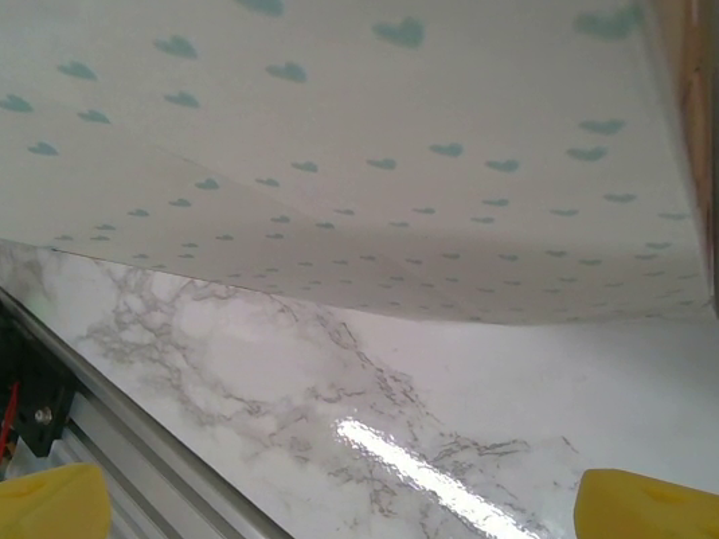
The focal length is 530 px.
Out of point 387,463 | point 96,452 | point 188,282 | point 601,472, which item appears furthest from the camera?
point 96,452

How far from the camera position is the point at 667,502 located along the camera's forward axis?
0.250ft

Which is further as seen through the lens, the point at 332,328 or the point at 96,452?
the point at 96,452

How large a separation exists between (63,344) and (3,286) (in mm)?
133

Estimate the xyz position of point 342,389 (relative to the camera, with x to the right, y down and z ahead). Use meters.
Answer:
(-0.009, 0.059, 0.259)

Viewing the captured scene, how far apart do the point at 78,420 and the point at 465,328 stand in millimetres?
314

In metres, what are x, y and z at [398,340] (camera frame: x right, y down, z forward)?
(0.018, 0.033, 0.246)

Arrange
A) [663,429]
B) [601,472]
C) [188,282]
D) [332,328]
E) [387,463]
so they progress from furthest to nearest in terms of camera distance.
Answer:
[188,282], [332,328], [387,463], [663,429], [601,472]

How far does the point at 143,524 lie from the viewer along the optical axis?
325mm

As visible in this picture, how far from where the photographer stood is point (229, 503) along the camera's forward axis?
289 millimetres

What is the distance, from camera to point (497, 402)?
21.7 cm

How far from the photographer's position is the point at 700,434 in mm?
178

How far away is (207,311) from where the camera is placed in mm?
322

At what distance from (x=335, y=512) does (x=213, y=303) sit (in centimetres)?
14.3

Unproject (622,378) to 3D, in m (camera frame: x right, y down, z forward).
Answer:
(0.096, 0.040, 0.194)

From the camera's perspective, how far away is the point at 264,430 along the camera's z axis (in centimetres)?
28.2

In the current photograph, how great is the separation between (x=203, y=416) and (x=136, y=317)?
97 mm

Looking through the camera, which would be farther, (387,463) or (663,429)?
(387,463)

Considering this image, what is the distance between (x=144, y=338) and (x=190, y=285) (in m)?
0.056

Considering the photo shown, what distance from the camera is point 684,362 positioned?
0.184 m

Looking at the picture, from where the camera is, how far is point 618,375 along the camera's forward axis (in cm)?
19.5

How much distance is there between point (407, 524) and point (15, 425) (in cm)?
36.1

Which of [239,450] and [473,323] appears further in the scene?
[239,450]
